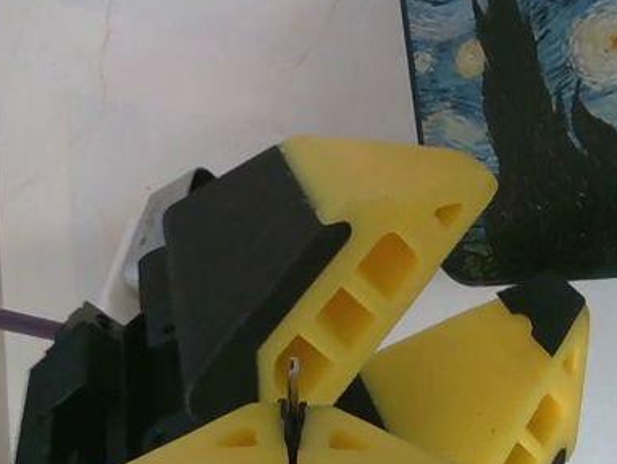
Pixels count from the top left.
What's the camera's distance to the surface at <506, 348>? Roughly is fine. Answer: around 15 cm
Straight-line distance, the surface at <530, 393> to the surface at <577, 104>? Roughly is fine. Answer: around 8 cm
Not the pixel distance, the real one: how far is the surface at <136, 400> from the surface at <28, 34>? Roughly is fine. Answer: around 49 cm
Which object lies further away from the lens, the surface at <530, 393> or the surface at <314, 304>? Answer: the surface at <530, 393>
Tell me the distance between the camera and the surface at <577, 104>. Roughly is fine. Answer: around 17 cm
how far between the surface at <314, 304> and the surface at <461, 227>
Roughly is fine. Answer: around 3 cm
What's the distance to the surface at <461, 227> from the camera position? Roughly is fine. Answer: around 12 cm
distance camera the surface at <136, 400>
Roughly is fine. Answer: around 12 cm
